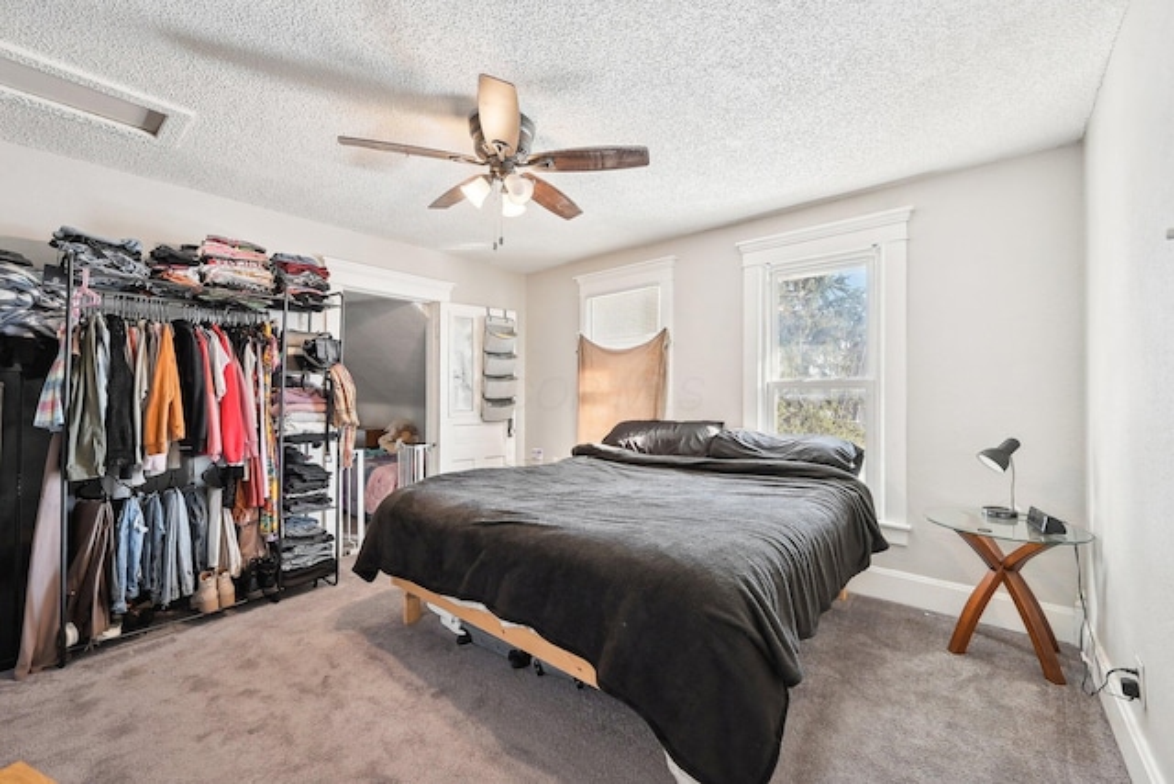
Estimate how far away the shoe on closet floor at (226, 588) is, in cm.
270.3
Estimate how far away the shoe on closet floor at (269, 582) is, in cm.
286.7
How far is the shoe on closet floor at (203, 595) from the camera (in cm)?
263.7
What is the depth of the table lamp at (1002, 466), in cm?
228.1
